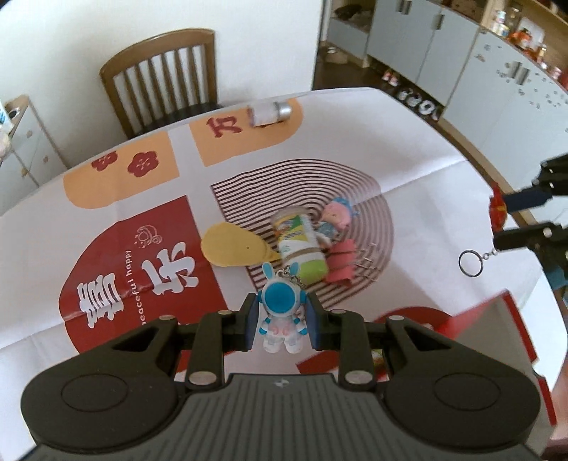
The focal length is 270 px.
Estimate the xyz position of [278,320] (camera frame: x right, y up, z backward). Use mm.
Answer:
(-1, -48, -149)

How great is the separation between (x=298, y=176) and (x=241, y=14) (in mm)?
897

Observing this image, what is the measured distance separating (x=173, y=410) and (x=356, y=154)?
0.426m

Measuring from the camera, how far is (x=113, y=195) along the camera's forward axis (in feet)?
1.133

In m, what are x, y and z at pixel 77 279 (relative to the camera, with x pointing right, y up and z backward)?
(-0.265, -0.056, -0.268)

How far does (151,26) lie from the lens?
25.04 inches

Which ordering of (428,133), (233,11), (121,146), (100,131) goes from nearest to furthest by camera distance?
(121,146)
(428,133)
(233,11)
(100,131)

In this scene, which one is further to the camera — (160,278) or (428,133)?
(428,133)

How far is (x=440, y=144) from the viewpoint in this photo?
1.464 ft

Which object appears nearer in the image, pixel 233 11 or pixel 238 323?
pixel 238 323

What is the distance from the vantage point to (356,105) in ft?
1.610

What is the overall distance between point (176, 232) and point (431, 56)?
226.1 centimetres

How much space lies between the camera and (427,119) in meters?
1.820

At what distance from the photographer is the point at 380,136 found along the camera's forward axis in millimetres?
440

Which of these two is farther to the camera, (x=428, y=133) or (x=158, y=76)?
(x=158, y=76)

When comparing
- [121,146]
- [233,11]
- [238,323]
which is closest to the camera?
[238,323]

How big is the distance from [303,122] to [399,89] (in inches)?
85.81

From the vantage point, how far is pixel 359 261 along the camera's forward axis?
31.6 cm

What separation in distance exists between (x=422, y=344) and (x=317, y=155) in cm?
36.4

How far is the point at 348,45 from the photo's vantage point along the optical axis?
2.204m

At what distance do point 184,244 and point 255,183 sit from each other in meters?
0.132

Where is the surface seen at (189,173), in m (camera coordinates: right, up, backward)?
(-0.137, 0.095, -0.373)

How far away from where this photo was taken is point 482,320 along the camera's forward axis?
8.71 inches
